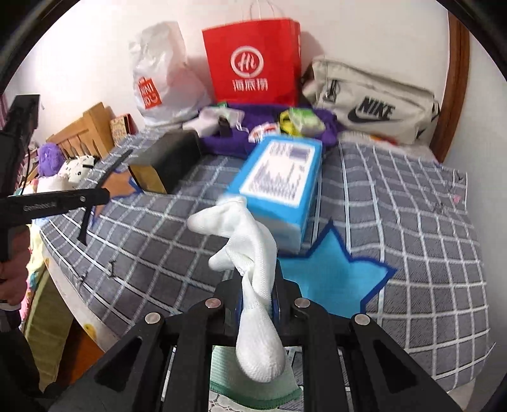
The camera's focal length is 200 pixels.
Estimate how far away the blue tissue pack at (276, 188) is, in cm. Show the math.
Physical size ≈ 9.0 cm
Opposite edges: (234, 178), (312, 198)
Size in the image = √((312 - 234)² + (198 - 178)²) = 81 px
Distance from the camera = focal length × physical size / size in the image = 200 × 9.0 / 81 = 22.2 cm
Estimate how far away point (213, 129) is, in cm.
39.3
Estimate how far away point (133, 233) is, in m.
0.249
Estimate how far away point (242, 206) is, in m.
0.138
